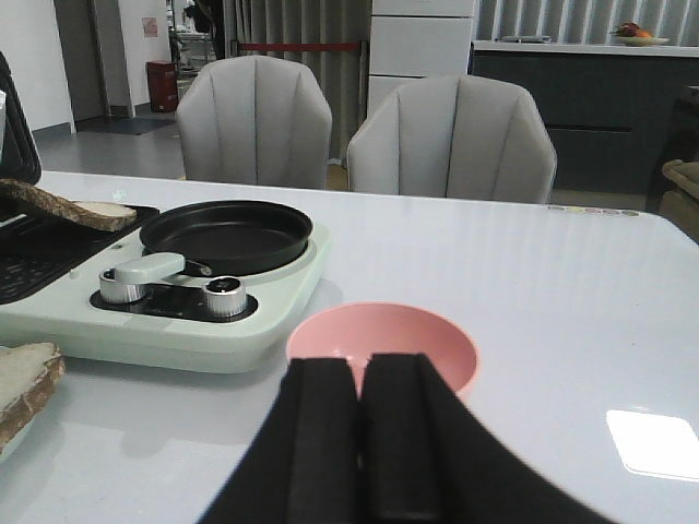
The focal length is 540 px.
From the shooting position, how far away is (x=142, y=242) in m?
0.493

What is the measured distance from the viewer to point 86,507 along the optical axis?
315mm

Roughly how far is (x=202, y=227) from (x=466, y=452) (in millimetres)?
533

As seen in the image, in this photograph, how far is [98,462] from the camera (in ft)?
1.137

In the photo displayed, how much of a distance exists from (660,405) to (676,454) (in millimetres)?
54

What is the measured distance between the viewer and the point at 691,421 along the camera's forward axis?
395 mm

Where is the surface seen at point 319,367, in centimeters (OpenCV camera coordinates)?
(-0.5, 2.4, 10.8)

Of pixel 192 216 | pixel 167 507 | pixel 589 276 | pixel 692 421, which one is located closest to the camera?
pixel 167 507

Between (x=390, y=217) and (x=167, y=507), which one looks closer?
(x=167, y=507)

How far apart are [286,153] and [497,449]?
1765 millimetres

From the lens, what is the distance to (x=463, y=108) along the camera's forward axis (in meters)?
1.315

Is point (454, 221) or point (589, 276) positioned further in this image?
point (454, 221)

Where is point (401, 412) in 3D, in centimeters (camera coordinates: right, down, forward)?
(1.0, 2.9, 9.5)

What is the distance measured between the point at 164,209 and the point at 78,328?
44.8 centimetres

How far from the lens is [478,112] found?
1.294 metres

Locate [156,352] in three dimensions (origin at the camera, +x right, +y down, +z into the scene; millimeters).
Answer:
(-139, 75, 395)

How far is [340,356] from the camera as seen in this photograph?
1.355 ft

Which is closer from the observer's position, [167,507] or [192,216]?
[167,507]

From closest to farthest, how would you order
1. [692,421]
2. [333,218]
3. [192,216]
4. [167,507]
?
1. [167,507]
2. [692,421]
3. [192,216]
4. [333,218]

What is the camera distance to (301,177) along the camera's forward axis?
1782 mm

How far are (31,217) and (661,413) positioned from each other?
630 mm

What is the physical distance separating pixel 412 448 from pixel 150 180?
95.7cm

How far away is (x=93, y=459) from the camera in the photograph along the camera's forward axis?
0.349m
